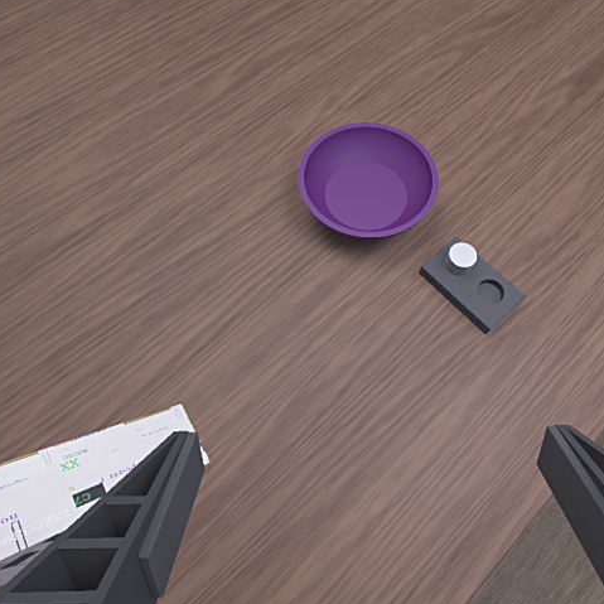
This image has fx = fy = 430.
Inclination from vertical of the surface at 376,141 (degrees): 35
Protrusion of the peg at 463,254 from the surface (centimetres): 1.4
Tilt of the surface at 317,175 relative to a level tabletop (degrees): 50
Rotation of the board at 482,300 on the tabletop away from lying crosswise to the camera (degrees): 49
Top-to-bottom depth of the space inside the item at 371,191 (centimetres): 2.2
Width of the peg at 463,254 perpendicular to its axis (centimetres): 1.9
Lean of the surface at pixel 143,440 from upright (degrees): 50
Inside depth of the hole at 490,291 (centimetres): 0.7
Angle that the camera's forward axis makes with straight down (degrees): 23
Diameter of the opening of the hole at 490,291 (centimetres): 1.9
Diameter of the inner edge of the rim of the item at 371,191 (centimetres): 9.5
